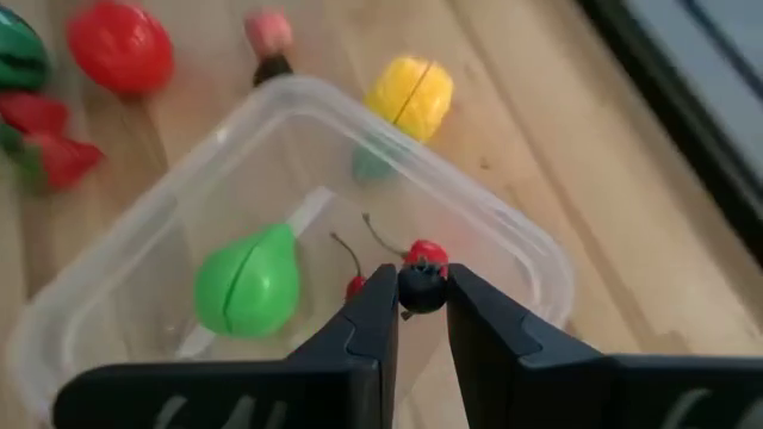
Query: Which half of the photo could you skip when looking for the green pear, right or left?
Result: Right.
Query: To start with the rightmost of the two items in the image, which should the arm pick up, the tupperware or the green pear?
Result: The tupperware.
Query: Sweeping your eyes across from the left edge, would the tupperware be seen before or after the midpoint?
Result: After.
